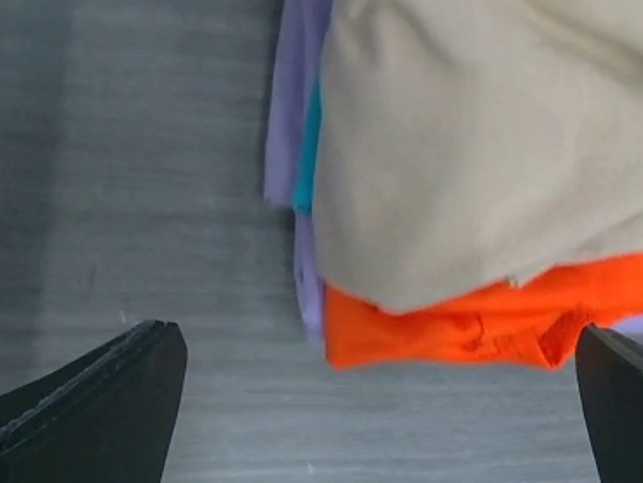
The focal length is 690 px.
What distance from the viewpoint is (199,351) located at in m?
0.257

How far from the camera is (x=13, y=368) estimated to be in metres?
0.245

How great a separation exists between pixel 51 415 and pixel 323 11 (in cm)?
18.1

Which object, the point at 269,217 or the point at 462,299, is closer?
the point at 462,299

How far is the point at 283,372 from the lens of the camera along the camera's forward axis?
26.1 cm

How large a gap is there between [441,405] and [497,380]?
1.03 inches

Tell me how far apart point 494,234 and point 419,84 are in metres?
0.052

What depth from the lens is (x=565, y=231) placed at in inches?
8.12

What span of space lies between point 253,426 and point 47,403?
165 millimetres

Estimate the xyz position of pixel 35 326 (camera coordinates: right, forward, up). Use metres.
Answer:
(-0.098, 0.248, -0.030)

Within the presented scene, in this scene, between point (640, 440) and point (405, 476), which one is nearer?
point (640, 440)

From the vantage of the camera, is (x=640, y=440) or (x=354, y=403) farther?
(x=354, y=403)

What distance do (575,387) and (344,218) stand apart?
0.150 meters

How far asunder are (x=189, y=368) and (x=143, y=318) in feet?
0.080

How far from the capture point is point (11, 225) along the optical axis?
24.9cm

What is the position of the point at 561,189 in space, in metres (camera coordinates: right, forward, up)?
(0.074, 0.205, 0.016)

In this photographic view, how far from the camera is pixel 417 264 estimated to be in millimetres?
198

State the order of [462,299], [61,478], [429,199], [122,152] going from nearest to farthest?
[61,478] → [429,199] → [462,299] → [122,152]

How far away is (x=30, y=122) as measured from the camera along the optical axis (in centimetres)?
25.3

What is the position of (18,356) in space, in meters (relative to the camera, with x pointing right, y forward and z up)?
(-0.104, 0.246, -0.040)

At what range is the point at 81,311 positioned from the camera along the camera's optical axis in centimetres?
25.1

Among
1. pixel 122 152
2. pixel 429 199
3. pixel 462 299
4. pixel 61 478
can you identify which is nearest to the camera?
pixel 61 478

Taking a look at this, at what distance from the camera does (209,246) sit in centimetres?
26.0
